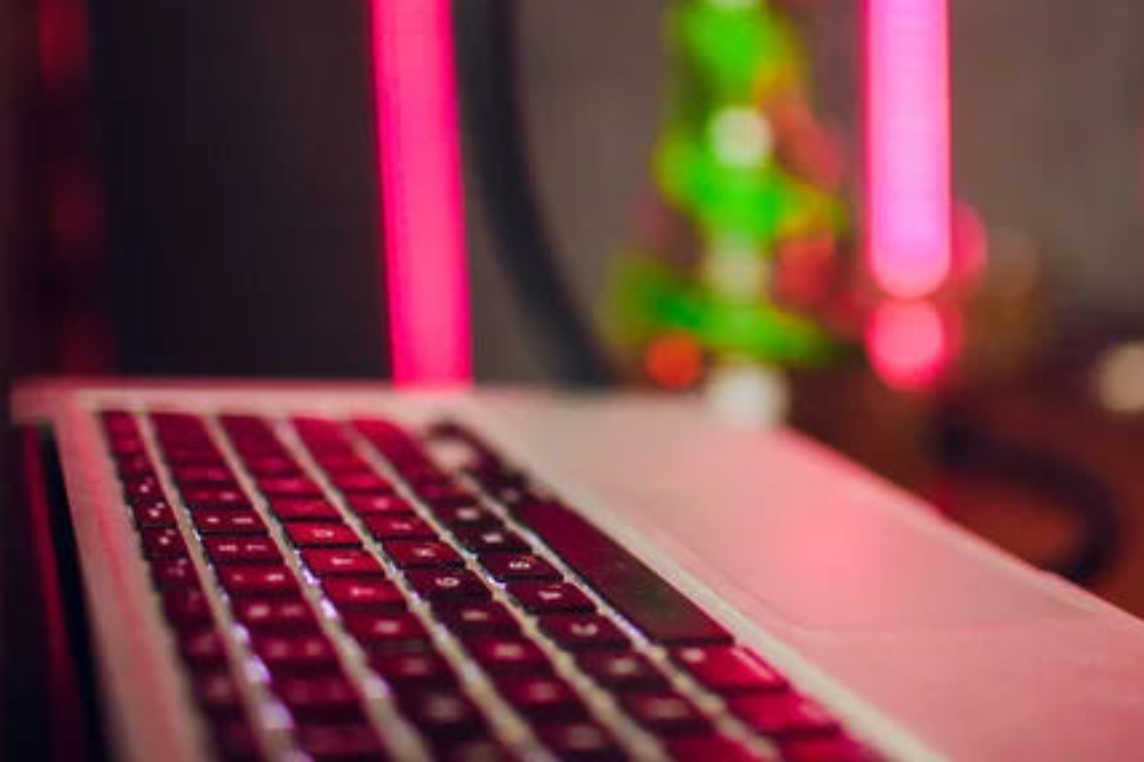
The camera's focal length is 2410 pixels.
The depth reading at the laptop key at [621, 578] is 59 cm.
